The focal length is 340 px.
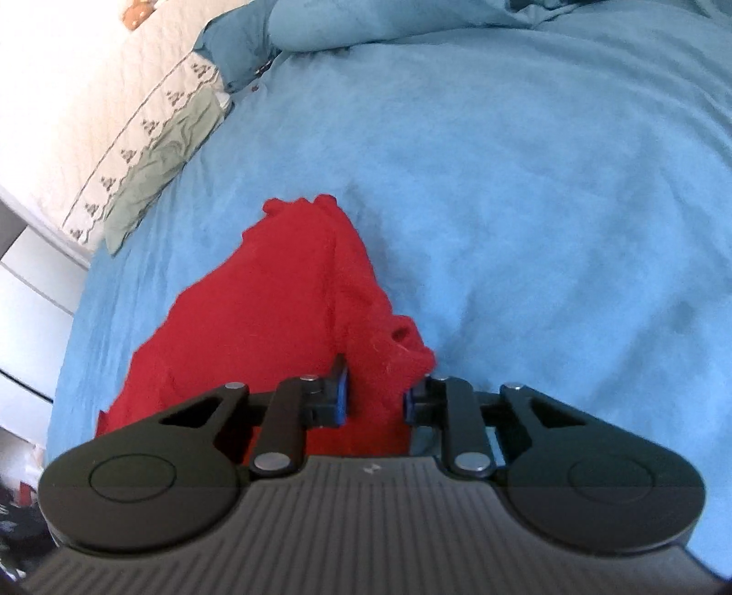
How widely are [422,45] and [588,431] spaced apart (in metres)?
0.453

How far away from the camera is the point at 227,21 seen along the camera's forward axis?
849mm

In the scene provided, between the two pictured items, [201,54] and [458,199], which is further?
[201,54]

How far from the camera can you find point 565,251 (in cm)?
14.8

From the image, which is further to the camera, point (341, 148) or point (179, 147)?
point (179, 147)

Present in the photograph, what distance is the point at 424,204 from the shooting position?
22.1 centimetres

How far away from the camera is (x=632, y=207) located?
0.134 metres

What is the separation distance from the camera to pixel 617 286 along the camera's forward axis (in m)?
0.124

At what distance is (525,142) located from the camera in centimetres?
19.6

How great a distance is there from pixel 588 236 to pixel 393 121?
0.229 m

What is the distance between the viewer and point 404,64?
36.2 cm

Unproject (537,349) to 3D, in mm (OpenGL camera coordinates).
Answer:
(72, -25, -134)

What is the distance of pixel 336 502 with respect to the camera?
49mm

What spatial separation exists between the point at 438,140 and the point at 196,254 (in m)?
0.347

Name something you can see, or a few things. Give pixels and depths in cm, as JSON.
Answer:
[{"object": "blue duvet roll", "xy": [366, 23], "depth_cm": 38.0}, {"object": "green cloth", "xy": [169, 151], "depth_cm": 84.6}]

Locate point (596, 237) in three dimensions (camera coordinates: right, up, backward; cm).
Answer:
(11.1, 2.7, -14.0)

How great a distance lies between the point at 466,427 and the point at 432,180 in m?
0.193

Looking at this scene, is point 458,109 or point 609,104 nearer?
point 609,104
